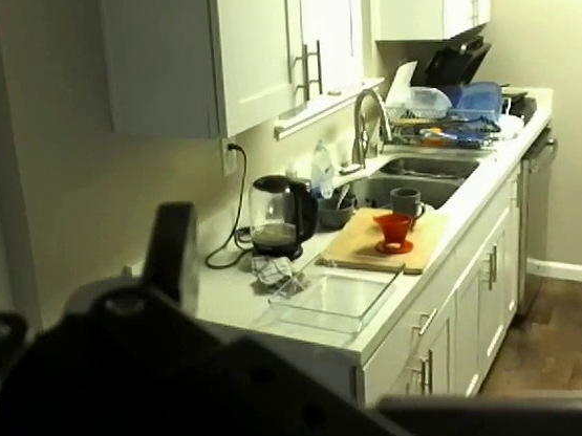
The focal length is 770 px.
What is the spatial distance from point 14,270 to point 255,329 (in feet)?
1.946

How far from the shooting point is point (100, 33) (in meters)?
1.797

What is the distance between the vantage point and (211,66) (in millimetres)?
1722

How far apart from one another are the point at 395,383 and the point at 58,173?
1.050m

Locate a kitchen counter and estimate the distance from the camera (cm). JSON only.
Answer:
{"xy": [245, 295], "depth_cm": 211.2}

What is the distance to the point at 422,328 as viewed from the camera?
2300 mm

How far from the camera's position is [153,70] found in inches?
70.30

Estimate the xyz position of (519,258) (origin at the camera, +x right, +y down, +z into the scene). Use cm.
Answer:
(109.4, 18.9, 375.7)

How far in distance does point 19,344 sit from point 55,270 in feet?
5.720

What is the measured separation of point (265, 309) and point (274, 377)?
1951 mm

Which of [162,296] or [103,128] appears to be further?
[103,128]

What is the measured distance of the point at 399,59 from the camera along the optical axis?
3729 millimetres

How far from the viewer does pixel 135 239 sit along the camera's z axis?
6.662 feet

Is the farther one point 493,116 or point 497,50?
point 497,50

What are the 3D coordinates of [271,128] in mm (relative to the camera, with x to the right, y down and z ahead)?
(-71, -314, 2664)

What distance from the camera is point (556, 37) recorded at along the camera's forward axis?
13.076 ft

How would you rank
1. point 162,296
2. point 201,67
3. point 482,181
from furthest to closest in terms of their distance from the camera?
point 482,181 → point 201,67 → point 162,296

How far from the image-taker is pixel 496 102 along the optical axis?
134.63 inches
